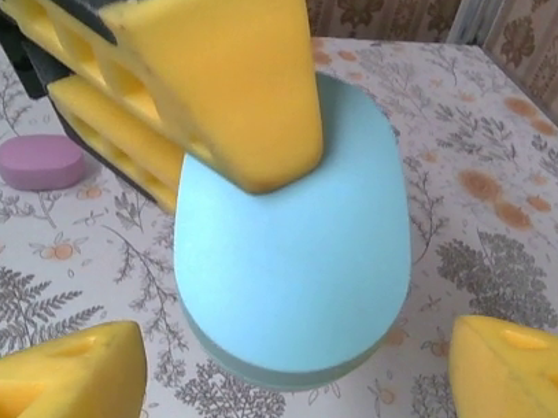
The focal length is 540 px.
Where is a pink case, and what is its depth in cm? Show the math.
Pixel: (43, 162)
Endpoints: (43, 134), (43, 189)
Apparent size = 189 - 134 = 55 px
Physical size ≈ 4.2 cm
Distance = focal length * physical size / apparent size = 540 * 4.2 / 55 = 41.2 cm
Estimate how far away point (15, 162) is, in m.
0.380
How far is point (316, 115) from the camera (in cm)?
9.1
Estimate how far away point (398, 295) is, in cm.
8.4
